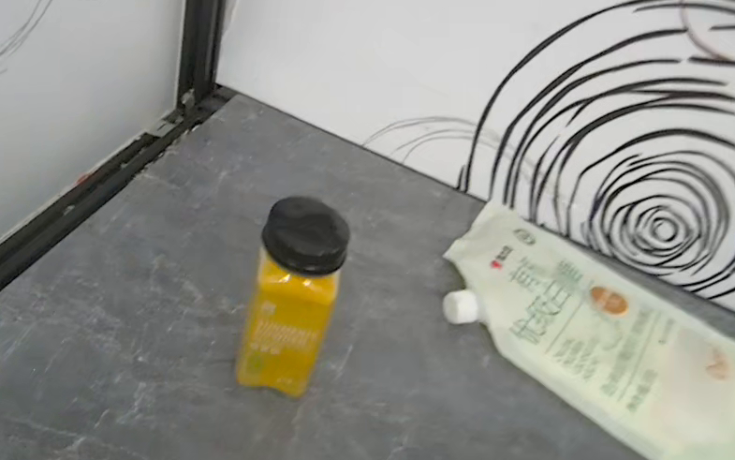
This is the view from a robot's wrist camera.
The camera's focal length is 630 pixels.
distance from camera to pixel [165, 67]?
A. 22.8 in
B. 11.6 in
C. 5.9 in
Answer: A. 22.8 in
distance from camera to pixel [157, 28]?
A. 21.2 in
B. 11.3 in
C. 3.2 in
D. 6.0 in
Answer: A. 21.2 in
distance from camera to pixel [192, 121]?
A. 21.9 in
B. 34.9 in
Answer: A. 21.9 in
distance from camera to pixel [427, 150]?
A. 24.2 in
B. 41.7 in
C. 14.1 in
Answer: A. 24.2 in
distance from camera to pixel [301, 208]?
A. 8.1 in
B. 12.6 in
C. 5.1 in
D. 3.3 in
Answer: B. 12.6 in
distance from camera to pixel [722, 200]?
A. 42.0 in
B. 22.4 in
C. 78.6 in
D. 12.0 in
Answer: B. 22.4 in
